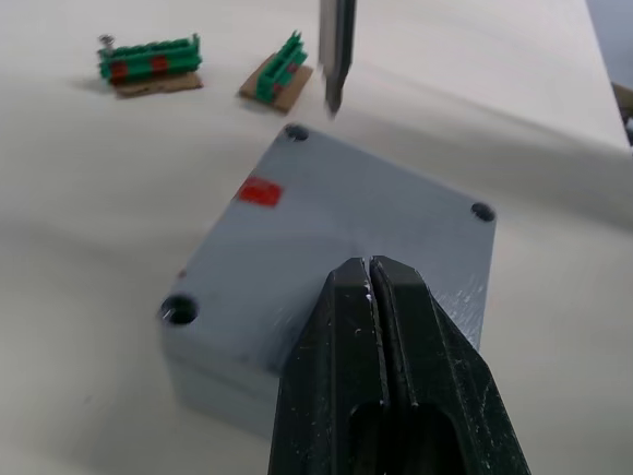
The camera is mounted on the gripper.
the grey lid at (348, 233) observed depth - 0.111m
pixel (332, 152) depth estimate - 0.127m
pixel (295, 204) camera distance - 0.113m
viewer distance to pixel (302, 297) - 0.095m
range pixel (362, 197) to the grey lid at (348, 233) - 0.014m
